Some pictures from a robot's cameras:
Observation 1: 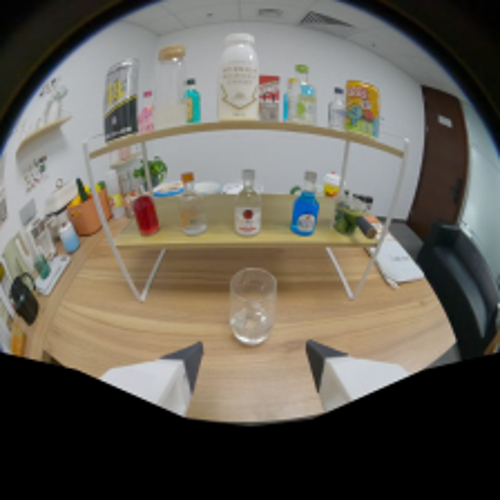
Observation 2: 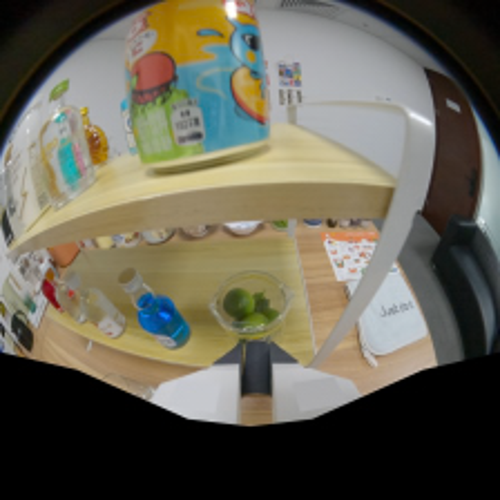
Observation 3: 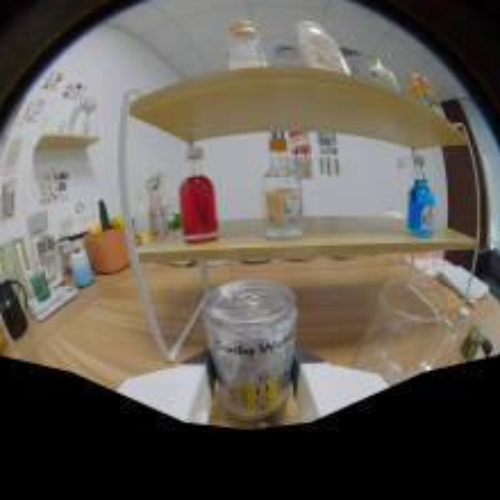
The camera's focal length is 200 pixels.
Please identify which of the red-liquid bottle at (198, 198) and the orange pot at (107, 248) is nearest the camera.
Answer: the red-liquid bottle
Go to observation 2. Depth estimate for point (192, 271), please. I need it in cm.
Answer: 26.3 cm
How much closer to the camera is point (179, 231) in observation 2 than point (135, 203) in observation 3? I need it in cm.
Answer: 56.5 cm
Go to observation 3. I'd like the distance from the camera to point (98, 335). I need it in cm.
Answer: 26.0 cm
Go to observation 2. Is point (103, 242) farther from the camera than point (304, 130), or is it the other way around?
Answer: point (103, 242)
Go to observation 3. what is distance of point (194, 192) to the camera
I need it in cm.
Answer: 18.2 cm
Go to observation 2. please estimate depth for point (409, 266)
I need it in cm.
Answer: 128.7 cm
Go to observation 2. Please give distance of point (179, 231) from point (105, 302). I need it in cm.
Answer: 48.3 cm
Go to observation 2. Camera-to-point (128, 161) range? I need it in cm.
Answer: 11.5 cm
